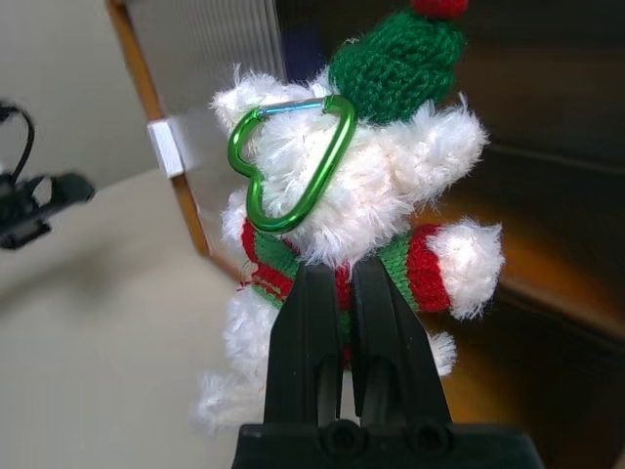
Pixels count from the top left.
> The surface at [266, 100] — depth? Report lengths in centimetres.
11.2 centimetres
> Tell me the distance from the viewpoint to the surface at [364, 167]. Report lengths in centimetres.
9.9 centimetres
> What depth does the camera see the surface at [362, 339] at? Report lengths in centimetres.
7.5 centimetres
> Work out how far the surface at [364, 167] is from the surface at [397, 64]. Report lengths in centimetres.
2.6 centimetres
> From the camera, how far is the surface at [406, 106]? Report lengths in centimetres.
9.7 centimetres
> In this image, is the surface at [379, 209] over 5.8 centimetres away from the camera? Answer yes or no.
yes
